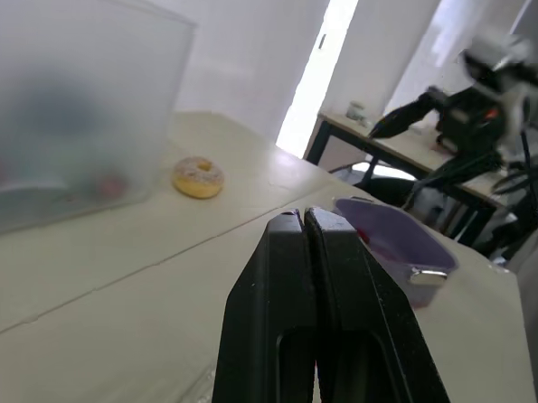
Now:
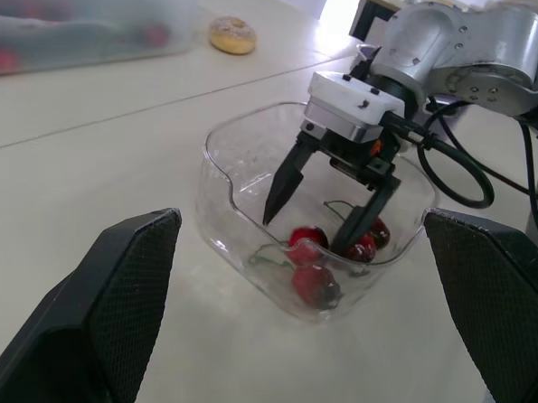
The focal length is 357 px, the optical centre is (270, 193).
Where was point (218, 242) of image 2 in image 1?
out of view
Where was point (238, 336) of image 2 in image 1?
out of view
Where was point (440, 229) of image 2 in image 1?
on the gripper
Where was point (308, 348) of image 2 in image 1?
out of view
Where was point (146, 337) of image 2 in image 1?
on the gripper
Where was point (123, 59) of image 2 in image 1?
[69, 216]
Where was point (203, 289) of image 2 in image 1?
out of view
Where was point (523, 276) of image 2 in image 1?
on the gripper
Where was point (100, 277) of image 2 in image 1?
on the gripper
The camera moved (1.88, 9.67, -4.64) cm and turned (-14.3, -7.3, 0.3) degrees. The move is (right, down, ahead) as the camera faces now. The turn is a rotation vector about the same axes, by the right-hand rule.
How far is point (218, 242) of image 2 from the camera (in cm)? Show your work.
Match in image 1: out of view, so can't triangulate
Estimated depth ~ 26.3 cm
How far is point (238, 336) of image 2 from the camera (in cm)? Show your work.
Match in image 1: out of view, so can't triangulate
Estimated depth ~ 21.6 cm
